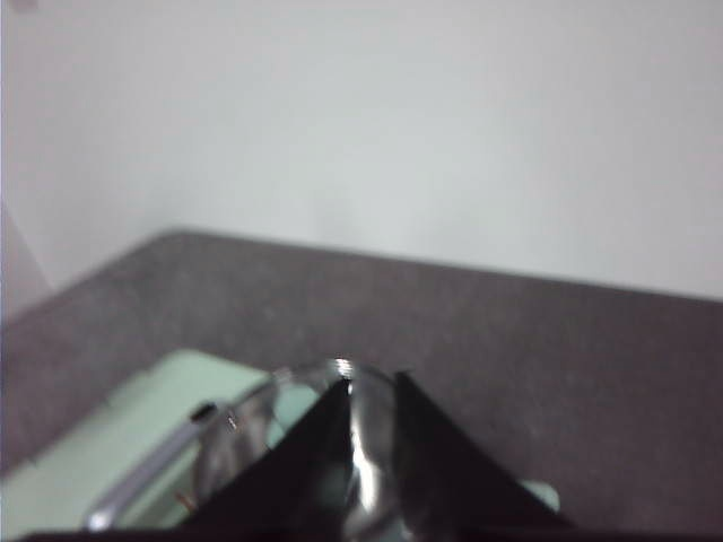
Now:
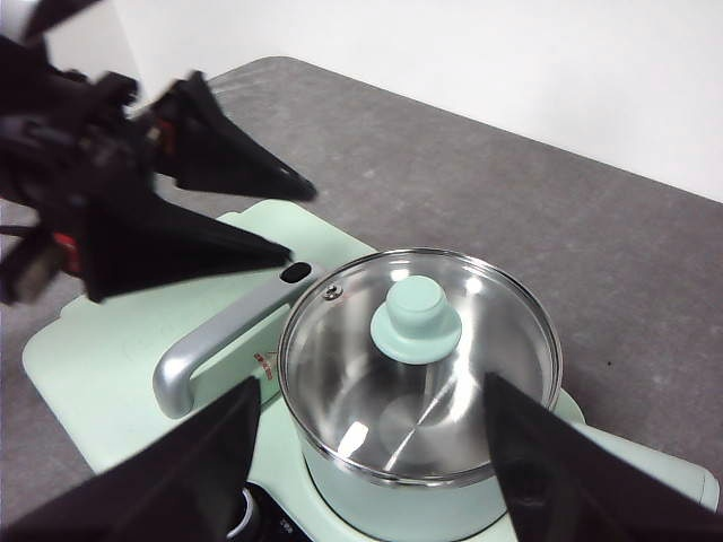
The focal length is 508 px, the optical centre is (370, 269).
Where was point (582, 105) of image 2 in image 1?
[431, 224]
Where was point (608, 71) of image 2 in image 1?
[441, 196]
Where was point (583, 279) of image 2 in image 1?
[462, 362]
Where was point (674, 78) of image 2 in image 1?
[489, 192]
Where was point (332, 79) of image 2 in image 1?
[226, 239]
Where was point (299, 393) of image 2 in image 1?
hidden
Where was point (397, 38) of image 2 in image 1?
[274, 198]
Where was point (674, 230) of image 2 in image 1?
[525, 306]
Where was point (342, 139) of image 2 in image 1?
[242, 289]
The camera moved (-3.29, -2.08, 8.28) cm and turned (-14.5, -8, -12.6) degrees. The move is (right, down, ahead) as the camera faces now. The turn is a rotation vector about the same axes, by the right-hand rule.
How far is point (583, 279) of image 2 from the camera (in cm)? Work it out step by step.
Match in image 1: (462, 362)
Lens distortion: small
With the camera's turn undone = (462, 362) rotated by (14.5, 8, 12.6) degrees = (526, 260)
Disparity in x = 526 - 583 = -57 px
Pixels from centre = 526 - 370 = 156 px
Depth = (focal length * move right - pixels from centre * move ahead) / disparity = (508 * (-3.29) - 156 * 8.28) / (-57) = (-1671.32 - 1291.68) / (-57) = -2963 / (-57) = 52.0 cm
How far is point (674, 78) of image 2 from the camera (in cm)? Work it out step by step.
Match in image 1: (489, 192)
Lens distortion: small
With the camera's turn undone = (489, 192) rotated by (14.5, 8, 12.6) degrees = (609, 86)
Disparity in x = 609 - 674 = -65 px
Pixels from centre = 609 - 370 = 239 px
Depth = (focal length * move right - pixels from centre * move ahead) / disparity = (508 * (-3.29) - 239 * 8.28) / (-65) = (-1671.32 - 1978.92) / (-65) = -3650.24 / (-65) = 56.2 cm
